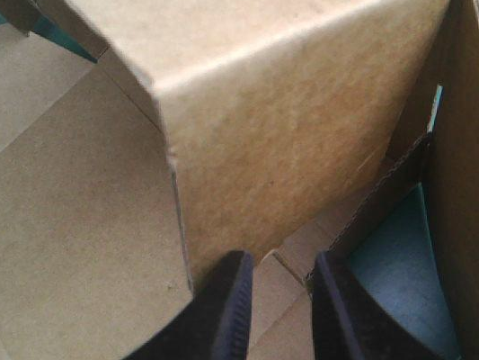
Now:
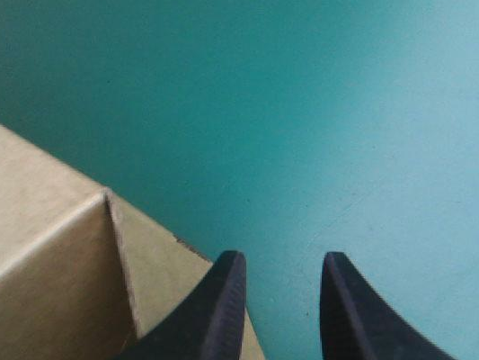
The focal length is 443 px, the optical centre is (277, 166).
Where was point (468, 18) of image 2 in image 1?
out of view
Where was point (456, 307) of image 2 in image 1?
out of view
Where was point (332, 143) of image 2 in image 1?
out of view
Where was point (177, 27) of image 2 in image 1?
out of view
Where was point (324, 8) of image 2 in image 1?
out of view
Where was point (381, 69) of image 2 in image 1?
out of view
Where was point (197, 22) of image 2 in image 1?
out of view
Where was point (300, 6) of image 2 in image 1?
out of view
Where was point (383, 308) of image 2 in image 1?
on the gripper
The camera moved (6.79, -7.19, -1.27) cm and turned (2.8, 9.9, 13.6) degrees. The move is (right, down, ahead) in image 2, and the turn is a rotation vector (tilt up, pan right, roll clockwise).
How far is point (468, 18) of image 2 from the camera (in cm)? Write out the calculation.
In image 1: out of view, so can't triangulate
Depth by eye ≈ 36.9 cm
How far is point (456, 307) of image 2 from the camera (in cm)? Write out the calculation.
In image 1: out of view, so can't triangulate
Depth by eye ≈ 28.8 cm
